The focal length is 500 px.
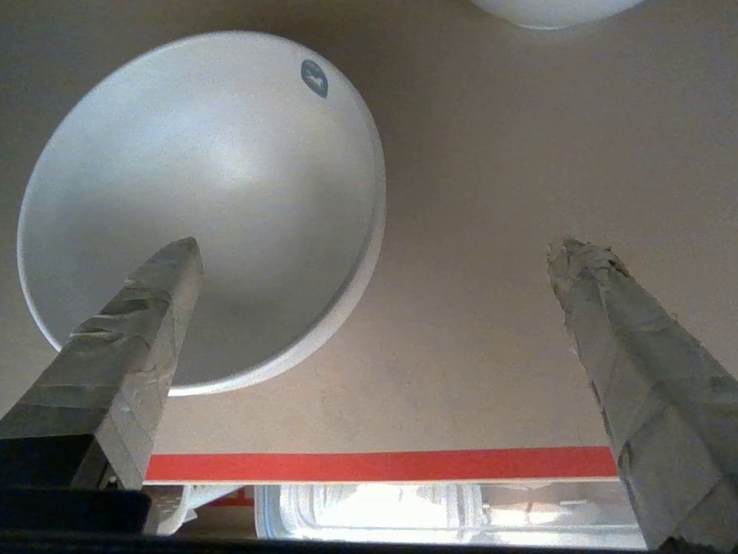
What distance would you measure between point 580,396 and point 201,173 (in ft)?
0.516

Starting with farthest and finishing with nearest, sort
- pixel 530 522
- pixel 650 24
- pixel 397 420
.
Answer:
pixel 530 522
pixel 650 24
pixel 397 420

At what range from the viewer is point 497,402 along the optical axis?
0.571 ft

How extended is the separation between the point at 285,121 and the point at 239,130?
0.019 m

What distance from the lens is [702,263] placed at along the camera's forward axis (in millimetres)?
178

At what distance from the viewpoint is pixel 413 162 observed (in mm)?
209

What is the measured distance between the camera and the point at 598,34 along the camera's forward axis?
0.696 ft

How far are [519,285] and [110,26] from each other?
257mm

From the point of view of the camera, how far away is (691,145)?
0.191 m

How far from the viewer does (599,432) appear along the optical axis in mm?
167

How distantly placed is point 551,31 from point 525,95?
33 millimetres

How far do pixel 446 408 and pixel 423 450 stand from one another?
0.055ft

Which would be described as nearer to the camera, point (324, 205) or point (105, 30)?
point (324, 205)

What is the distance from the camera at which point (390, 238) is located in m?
0.200

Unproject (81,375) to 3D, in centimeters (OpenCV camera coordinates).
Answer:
(-4.7, 1.6, 7.8)

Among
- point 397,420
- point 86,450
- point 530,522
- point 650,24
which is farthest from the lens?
point 530,522

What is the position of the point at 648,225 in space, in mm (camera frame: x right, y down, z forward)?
(101, -19, 185)

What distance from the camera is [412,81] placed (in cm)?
22.1

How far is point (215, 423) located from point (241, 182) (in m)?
0.093

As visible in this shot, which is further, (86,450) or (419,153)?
(419,153)

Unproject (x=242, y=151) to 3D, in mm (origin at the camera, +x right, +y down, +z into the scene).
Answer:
(-48, -47, 181)

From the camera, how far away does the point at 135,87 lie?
0.171m

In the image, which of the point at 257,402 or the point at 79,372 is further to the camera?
the point at 257,402
